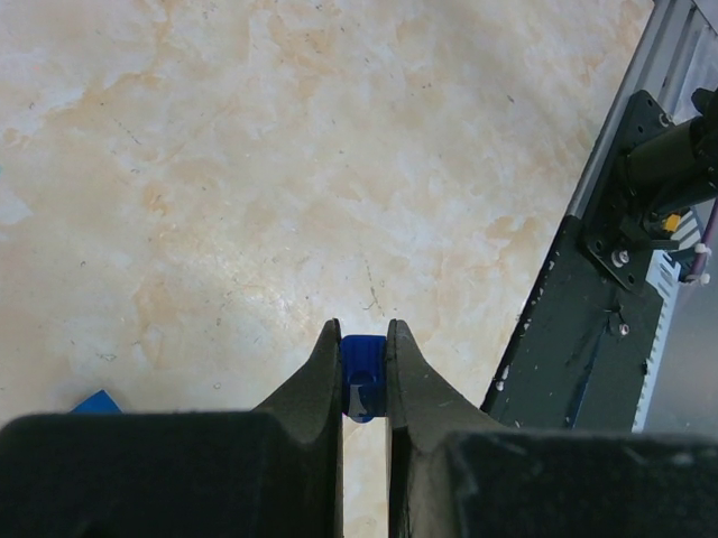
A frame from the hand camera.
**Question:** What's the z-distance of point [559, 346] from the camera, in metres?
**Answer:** Approximately 0.323 m

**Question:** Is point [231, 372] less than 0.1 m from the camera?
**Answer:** No

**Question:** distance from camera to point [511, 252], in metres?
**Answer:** Approximately 0.324 m

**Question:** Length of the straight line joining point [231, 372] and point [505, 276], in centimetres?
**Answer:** Approximately 18.6 cm

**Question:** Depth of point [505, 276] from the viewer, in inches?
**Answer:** Approximately 12.5 in

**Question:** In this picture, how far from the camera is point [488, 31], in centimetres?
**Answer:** Approximately 36.3 cm

